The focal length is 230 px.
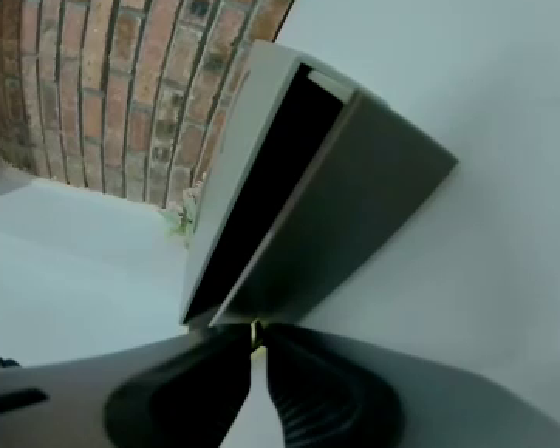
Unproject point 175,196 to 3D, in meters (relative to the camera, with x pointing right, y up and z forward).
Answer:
(-0.283, 0.072, 0.589)

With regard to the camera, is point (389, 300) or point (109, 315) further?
point (109, 315)

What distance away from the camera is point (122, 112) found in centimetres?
39.8

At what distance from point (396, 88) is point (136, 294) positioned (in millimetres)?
673

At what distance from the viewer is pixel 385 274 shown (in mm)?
86

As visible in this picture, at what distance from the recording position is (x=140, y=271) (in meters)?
0.50

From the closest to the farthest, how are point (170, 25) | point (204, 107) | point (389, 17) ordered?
point (389, 17) < point (170, 25) < point (204, 107)

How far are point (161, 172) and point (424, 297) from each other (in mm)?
590

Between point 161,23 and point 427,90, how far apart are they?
450 mm

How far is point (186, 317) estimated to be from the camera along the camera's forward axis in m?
0.20

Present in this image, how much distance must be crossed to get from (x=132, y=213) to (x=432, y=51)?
68.9 cm

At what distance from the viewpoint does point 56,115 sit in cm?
36.1

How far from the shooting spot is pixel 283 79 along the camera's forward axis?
7.4 centimetres

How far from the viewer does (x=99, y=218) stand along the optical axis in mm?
515

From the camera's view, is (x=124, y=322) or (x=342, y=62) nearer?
(x=342, y=62)

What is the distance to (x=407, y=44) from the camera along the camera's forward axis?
0.09 m

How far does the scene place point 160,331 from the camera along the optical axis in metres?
0.56

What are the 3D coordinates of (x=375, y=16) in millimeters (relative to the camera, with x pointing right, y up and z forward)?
(64, 131, 113)

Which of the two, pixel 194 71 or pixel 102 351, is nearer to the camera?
pixel 194 71

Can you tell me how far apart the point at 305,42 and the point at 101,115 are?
0.46 metres

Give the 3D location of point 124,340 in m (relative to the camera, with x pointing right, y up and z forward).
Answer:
(-0.397, -0.312, 0.499)

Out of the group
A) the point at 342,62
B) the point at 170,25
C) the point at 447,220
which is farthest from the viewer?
the point at 170,25
